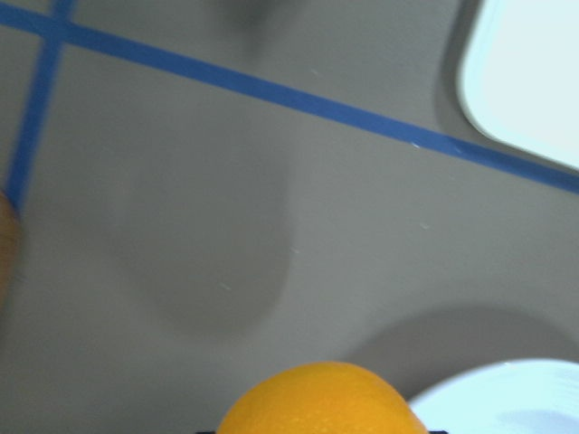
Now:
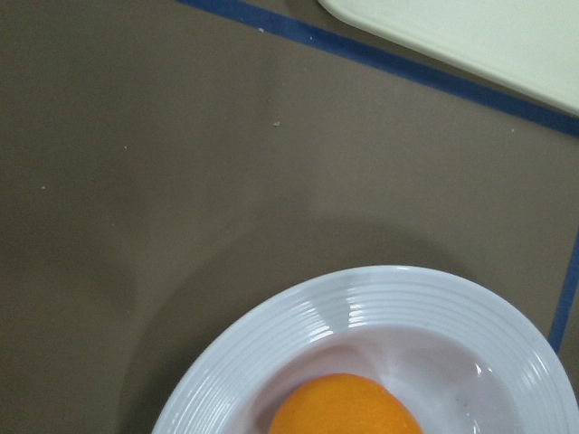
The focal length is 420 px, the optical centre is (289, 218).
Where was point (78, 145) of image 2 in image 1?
[259, 249]
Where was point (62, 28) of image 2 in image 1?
[250, 150]
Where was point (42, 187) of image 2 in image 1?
[229, 286]
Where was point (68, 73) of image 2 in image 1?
[253, 189]
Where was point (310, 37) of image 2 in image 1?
[457, 149]
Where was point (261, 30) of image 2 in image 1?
[415, 145]
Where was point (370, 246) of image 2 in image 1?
[500, 329]
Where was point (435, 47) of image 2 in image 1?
[570, 160]
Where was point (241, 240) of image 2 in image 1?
[391, 327]
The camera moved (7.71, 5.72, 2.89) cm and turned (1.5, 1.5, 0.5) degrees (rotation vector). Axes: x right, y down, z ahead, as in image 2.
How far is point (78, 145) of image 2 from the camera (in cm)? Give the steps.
Same point in image 1: (259, 249)
Lens distortion: small
Without the rotation = (259, 249) rotated by (-1.5, -1.5, -0.5) degrees = (248, 260)
Disparity in x = 248 - 78 = 170 px
Pixels from centre = 248 - 289 = -41 px
Depth = (focal length · move right - pixels from centre · move ahead) / disparity = (420 · 7.71 - (-41) · 2.89) / 170 = (3238.2 - (-118.49)) / 170 = 3356.69 / 170 = 19.7 cm
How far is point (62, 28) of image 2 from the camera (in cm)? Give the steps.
Same point in image 1: (250, 150)
Lens distortion: small
Without the rotation = (250, 150) rotated by (-1.5, -1.5, -0.5) degrees = (239, 161)
Disparity in x = 239 - 62 = 177 px
Pixels from centre = 239 - 289 = -50 px
Depth = (focal length · move right - pixels from centre · move ahead) / disparity = (420 · 7.71 - (-50) · 2.89) / 177 = (3238.2 - (-144.5)) / 177 = 3382.7 / 177 = 19.1 cm
